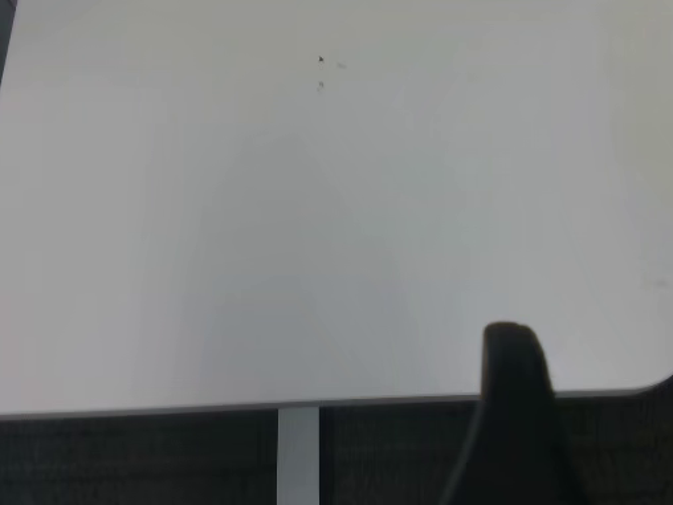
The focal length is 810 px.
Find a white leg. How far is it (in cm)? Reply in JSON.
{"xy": [298, 457], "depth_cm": 114.8}
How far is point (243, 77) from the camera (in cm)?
55.1
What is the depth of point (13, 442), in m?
1.185
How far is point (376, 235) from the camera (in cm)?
49.8
